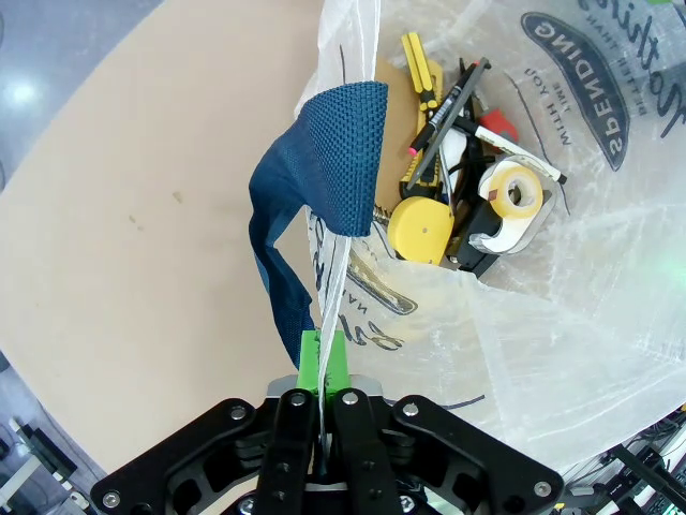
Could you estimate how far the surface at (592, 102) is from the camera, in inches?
9.1 inches or so.

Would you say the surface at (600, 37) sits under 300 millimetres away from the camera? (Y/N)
Y

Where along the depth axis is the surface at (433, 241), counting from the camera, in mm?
Somewhere near 329 millimetres.

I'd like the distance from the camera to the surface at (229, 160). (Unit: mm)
363 millimetres, roughly.

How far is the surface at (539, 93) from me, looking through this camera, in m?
It's 0.281 metres away.

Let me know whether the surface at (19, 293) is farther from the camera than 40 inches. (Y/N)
N

